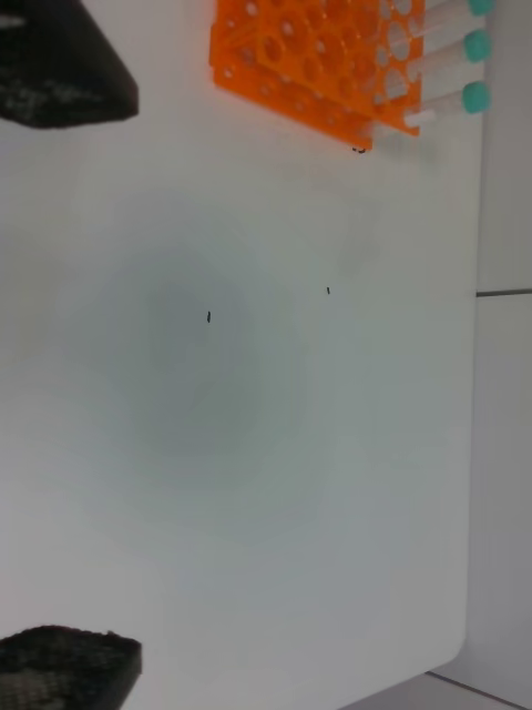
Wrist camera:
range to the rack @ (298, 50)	17.6 inches
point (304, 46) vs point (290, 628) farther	Point (290, 628)
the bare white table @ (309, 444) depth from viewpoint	20.8 inches
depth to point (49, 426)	15.3 inches
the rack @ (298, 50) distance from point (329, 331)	8.1 inches
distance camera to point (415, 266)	24.1 inches
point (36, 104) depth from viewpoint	4.2 inches
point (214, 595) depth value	18.6 inches
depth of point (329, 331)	21.3 inches
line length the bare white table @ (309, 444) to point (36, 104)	17.4 inches
